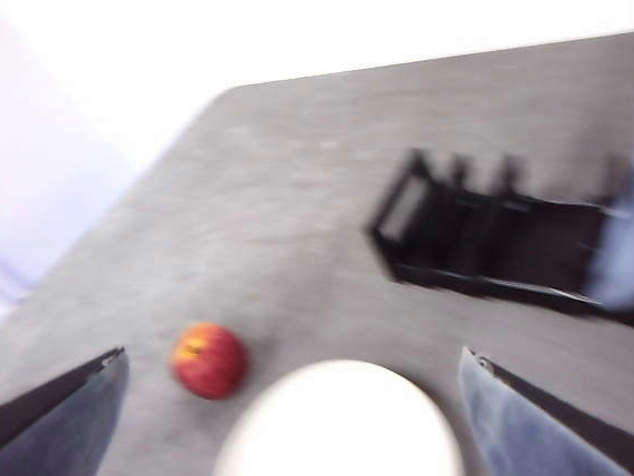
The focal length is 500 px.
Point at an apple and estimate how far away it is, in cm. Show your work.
Location: (208, 360)
Edge pixels: (180, 340), (240, 380)
Span in the image = √((240 - 180)² + (380 - 340)²) = 72 px
Actual span ≈ 7.2 cm
Depth = focal length × actual span / span in the image = 500 × 7.2 / 72 = 50.0 cm
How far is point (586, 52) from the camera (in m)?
0.615
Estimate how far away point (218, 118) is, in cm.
100.6
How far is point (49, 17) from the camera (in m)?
0.990
